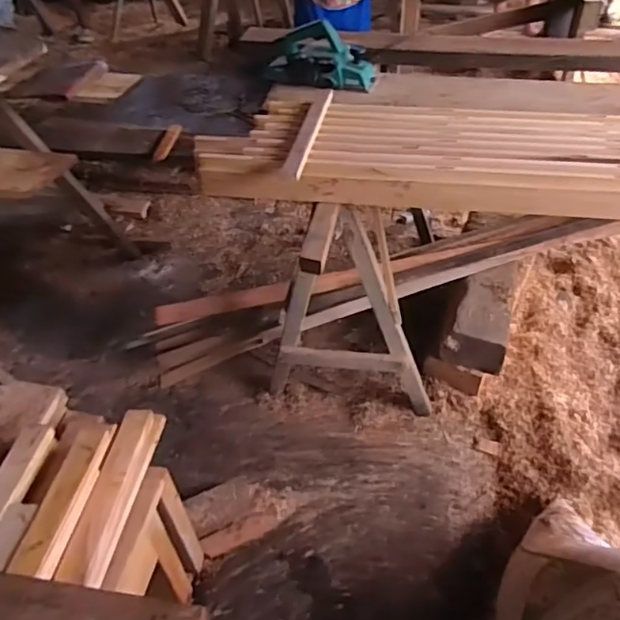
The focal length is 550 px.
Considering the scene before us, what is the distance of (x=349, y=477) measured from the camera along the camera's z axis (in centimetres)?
167.2

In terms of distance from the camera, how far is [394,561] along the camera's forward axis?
1.482 m

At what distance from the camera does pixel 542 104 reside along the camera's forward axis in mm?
1539

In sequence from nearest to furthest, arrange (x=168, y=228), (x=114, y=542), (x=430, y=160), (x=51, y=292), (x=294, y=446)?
(x=114, y=542) < (x=430, y=160) < (x=294, y=446) < (x=51, y=292) < (x=168, y=228)

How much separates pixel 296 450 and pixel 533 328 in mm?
945

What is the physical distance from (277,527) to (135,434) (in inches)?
21.83

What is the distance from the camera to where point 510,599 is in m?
1.154

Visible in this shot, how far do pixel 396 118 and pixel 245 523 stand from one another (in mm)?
1160

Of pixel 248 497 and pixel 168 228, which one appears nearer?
pixel 248 497

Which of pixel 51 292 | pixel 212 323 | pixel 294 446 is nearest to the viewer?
pixel 294 446

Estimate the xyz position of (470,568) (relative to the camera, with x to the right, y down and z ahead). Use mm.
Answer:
(423, 673, 1463)

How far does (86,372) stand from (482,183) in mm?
1452

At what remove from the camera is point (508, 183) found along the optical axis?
1.185 m

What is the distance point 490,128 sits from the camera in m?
1.285

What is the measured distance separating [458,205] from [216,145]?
1.905ft

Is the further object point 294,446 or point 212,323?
point 212,323

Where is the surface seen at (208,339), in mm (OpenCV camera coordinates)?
(-339, 95, 1942)

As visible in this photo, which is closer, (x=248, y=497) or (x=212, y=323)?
(x=248, y=497)

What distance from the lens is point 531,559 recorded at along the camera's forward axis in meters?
1.184

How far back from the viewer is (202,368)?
1952mm

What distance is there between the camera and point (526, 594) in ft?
3.641

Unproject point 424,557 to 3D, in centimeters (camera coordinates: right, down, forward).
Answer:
(30.6, 65.0, 148.7)

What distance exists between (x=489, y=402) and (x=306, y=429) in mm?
595
